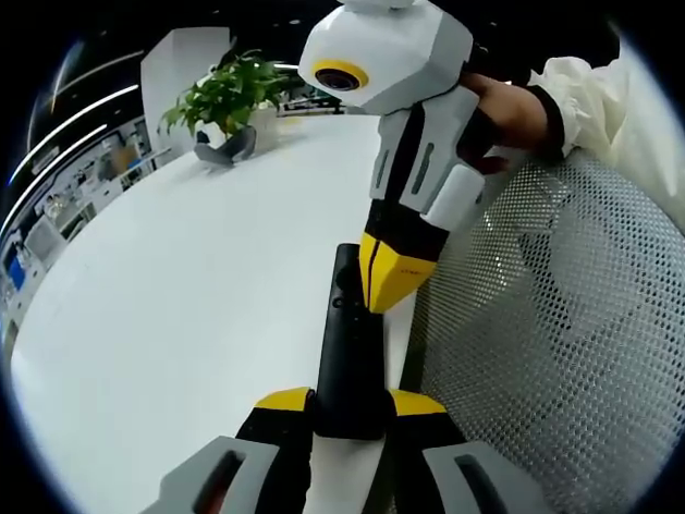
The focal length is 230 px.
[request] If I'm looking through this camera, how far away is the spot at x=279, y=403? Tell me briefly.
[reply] From the lens, the spot at x=279, y=403 is about 8.2 cm away.
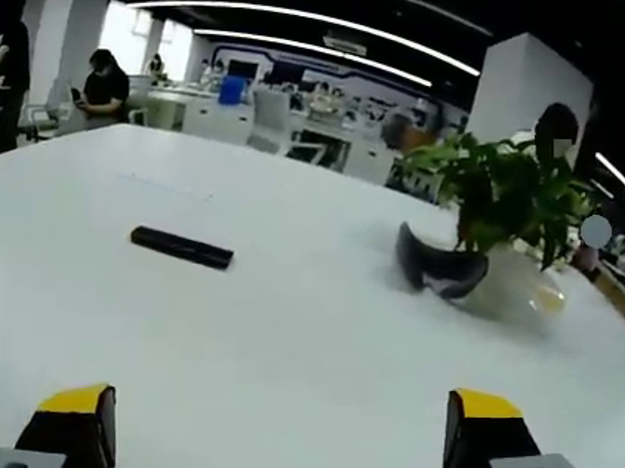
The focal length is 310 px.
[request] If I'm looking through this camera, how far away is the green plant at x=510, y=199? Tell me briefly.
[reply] From the lens, the green plant at x=510, y=199 is about 43.6 cm away.
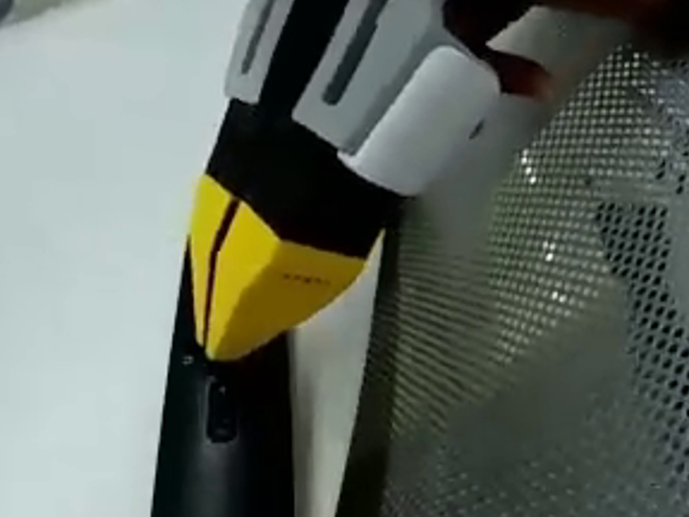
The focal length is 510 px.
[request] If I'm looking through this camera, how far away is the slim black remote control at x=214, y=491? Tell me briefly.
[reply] From the lens, the slim black remote control at x=214, y=491 is about 10.4 cm away.
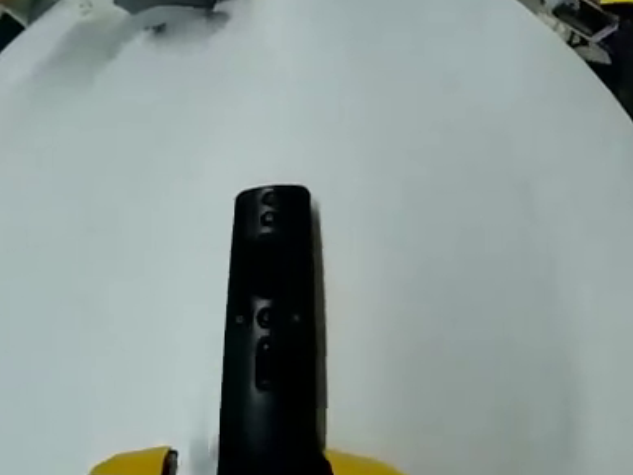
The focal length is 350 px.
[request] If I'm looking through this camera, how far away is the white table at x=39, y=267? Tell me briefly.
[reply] From the lens, the white table at x=39, y=267 is about 16.4 cm away.
